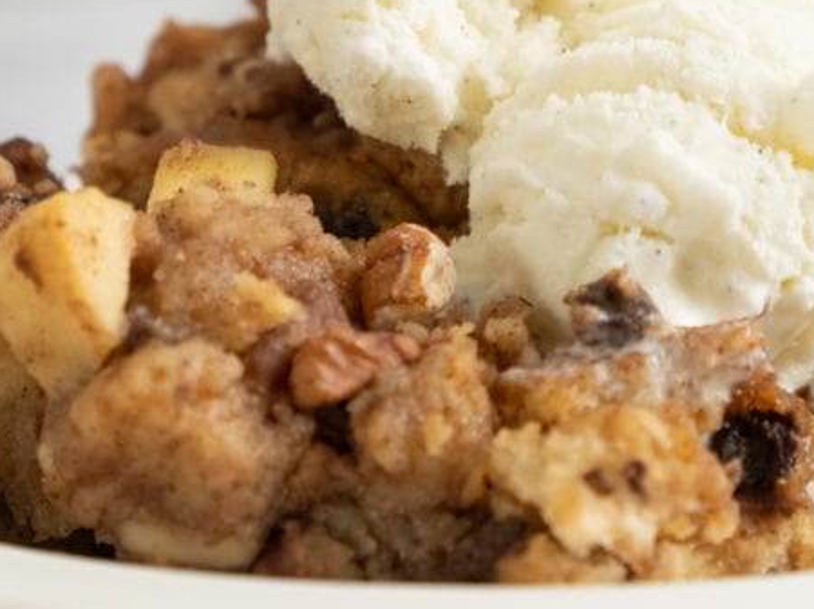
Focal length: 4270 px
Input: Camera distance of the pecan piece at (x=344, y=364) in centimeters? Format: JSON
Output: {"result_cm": 43.8}
